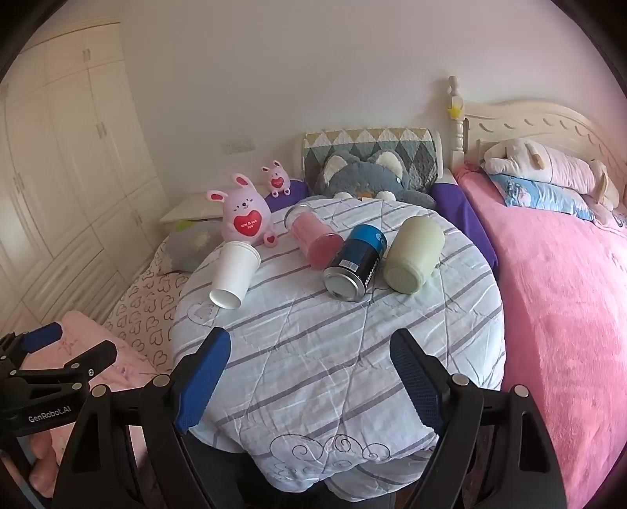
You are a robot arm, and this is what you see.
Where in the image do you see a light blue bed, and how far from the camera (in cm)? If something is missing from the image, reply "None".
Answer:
None
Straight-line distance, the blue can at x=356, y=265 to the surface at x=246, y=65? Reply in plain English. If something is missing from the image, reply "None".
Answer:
Somewhere around 147.3 cm.
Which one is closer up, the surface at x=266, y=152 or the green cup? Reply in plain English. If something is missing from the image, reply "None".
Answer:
the green cup
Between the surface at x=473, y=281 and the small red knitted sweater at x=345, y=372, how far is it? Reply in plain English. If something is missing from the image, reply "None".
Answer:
None
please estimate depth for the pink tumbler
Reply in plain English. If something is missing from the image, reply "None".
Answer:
Close to 37.6 cm.
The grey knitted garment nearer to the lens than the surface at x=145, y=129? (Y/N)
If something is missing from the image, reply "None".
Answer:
None
